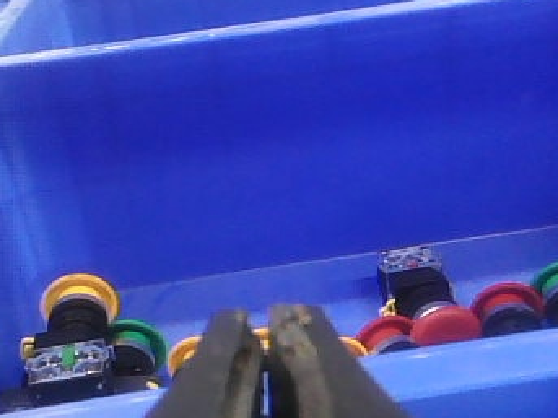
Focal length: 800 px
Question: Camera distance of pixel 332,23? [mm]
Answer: 452 mm

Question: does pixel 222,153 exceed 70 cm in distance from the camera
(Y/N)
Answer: N

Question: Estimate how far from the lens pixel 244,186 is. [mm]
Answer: 493 mm

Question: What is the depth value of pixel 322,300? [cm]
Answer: 48.7 cm

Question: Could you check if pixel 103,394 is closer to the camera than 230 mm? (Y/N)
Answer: N

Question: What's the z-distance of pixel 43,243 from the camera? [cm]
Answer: 49.1 cm

